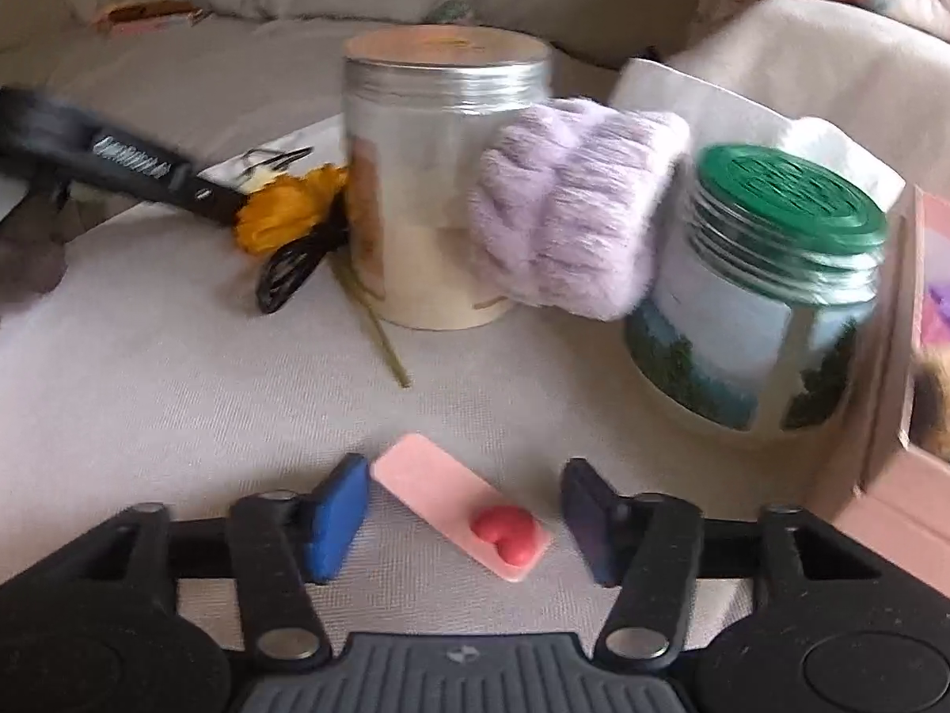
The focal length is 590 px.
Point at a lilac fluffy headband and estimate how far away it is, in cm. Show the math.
Position in the image: (566, 194)
Endpoints: (479, 176), (651, 223)
Size in pixels = √((651 − 479)² + (223 − 176)²) = 178 px
True size ≈ 5.1 cm
Distance from the camera = focal length × true size / size in pixels = 590 × 5.1 / 178 = 16.9 cm
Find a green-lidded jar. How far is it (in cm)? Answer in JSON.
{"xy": [746, 329], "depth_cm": 15.4}
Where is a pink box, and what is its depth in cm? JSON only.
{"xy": [896, 497], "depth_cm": 10.1}
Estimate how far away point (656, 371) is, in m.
0.181
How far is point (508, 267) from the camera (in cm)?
17.2
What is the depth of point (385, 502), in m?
0.166
